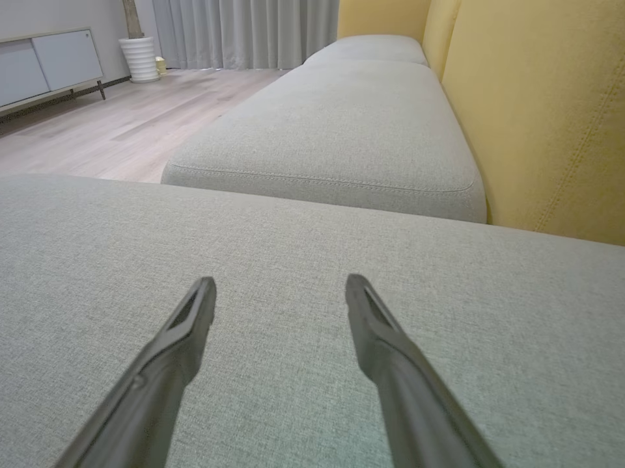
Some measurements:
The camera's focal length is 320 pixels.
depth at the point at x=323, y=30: 3279 millimeters
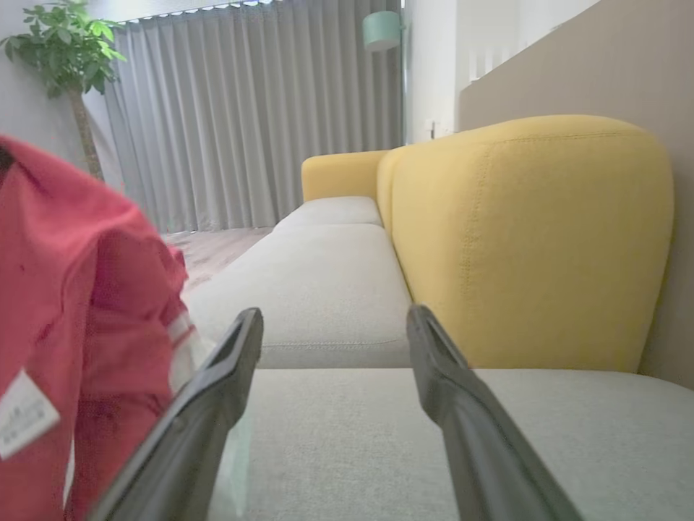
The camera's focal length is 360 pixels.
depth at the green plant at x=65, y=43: 2684 millimeters
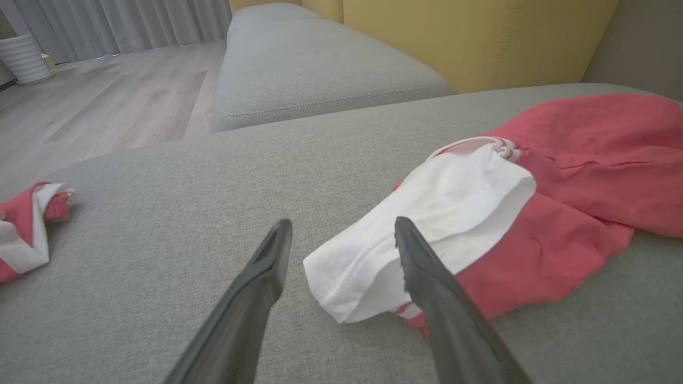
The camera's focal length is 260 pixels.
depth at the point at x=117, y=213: 235 millimeters
